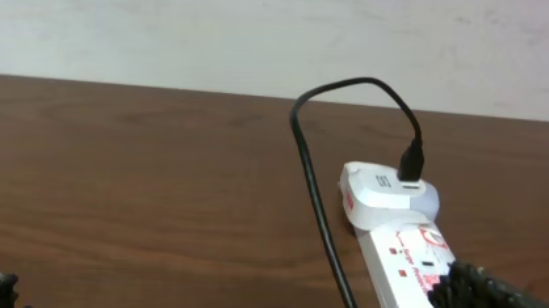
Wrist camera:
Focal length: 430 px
Which is closer: the surface at (406,247), the surface at (252,113)? Use a full sentence.
=> Between the surface at (406,247) and the surface at (252,113), the one more in the foreground is the surface at (406,247).
Which sits further from the lens, the surface at (235,57) or the surface at (357,241)? Use a full sentence.
=> Ranking the surface at (357,241) and the surface at (235,57) by depth, the farther comes out as the surface at (235,57).
camera to the surface at (455,146) distance pls
Measure in cm. Use a full sentence.
=> Along the camera's viewing axis, the surface at (455,146) is 55.4 centimeters out.
